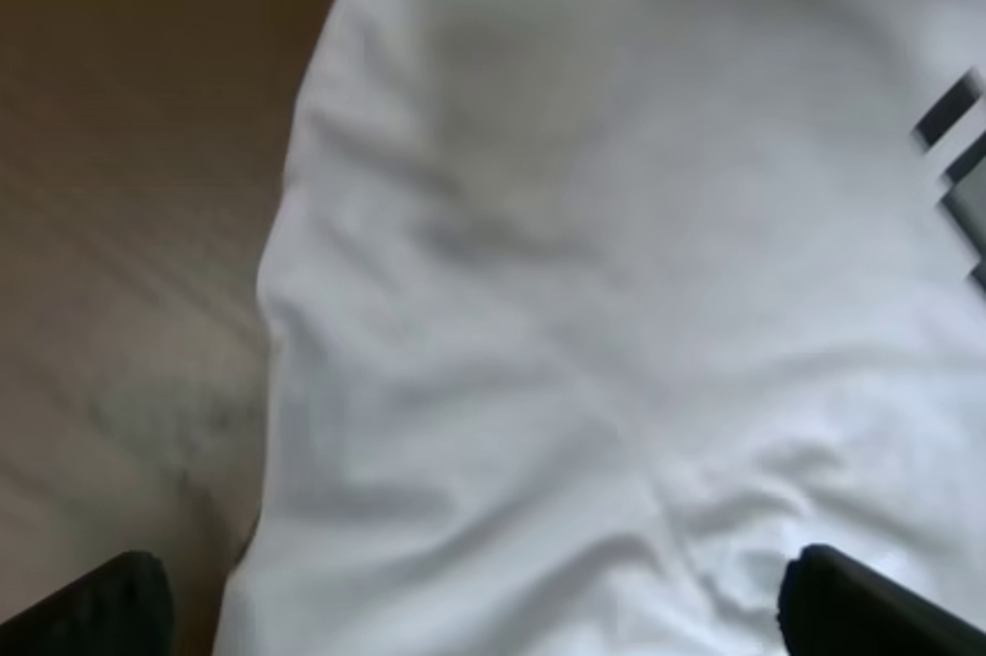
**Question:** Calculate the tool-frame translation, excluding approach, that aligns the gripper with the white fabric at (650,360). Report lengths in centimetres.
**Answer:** right: 5.5 centimetres, then down: 4.2 centimetres

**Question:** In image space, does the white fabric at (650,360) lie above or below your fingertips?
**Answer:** above

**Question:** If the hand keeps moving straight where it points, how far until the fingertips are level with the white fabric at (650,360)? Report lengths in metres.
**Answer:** 0.137 metres

